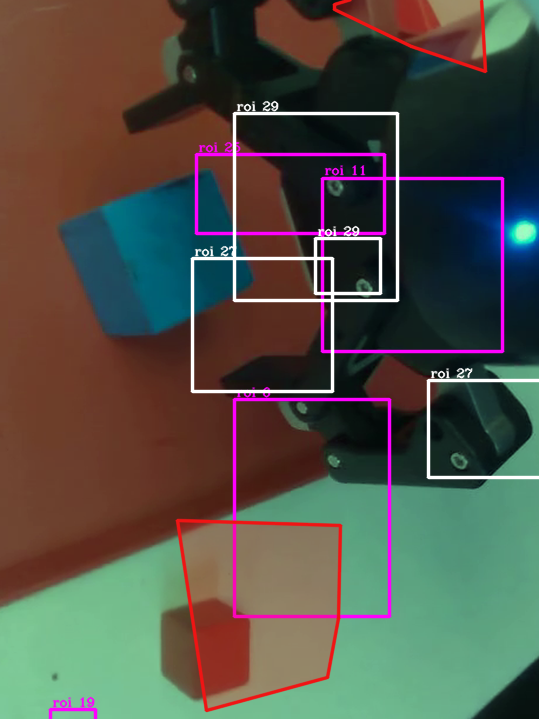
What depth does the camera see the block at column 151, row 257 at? About 0.238 metres.
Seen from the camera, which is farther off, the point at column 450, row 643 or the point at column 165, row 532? The point at column 450, row 643.
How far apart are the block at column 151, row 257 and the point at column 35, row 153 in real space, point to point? About 0.090 metres.
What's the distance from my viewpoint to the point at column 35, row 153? About 0.291 metres.
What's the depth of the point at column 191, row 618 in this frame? About 0.316 metres.
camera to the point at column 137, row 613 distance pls About 0.319 metres.
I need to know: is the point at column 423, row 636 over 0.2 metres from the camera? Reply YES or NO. YES.
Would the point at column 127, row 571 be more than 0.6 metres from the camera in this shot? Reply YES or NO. NO.
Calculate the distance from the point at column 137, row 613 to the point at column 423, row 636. About 0.185 metres.
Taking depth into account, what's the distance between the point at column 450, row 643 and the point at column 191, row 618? About 0.193 metres.
